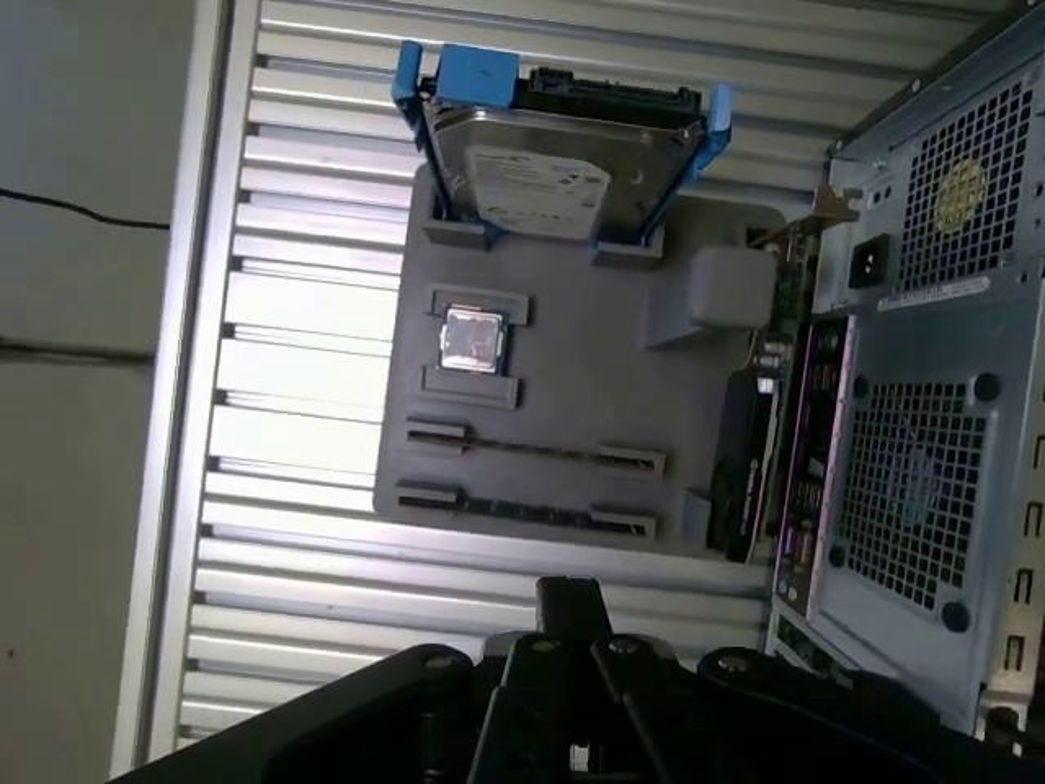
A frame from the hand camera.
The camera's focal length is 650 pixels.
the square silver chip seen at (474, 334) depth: 0.36 metres
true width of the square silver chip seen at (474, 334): 0.03 metres
